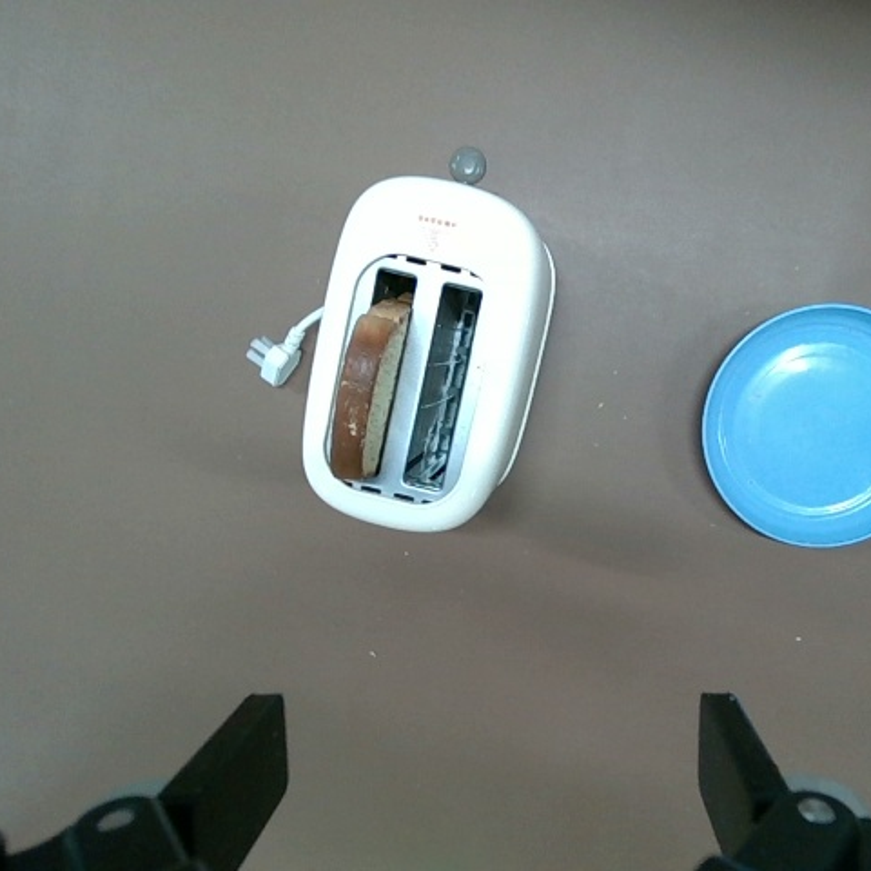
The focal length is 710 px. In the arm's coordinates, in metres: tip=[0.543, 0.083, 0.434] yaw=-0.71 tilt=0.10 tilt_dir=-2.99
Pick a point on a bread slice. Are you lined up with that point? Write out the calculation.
Bread slice: at (374, 352)
Where the gripper would land: (561, 431)
Gap right in the image: about -0.092 m
Gap up in the image: about 0.076 m
Image right, in the arm's axes = (cos(yaw), sin(yaw)) = (cos(-0.71), sin(-0.71)) = (0.758, -0.652)
Image up, in the arm's axes = (-sin(yaw), cos(yaw)) = (0.652, 0.758)
Move = gap right * image right + gap up * image up = -0.092 * (0.758, -0.652) + 0.076 * (0.652, 0.758) = (-0.020, 0.118) m
Goal = tip + move = (0.543, 0.083) + (-0.020, 0.118) = (0.523, 0.201) m
Length of the move = sqrt((-0.020)^2 + 0.118^2) = 0.120 m
Lined up (within 0.02 m)? 0.120 >= 0.02, so no
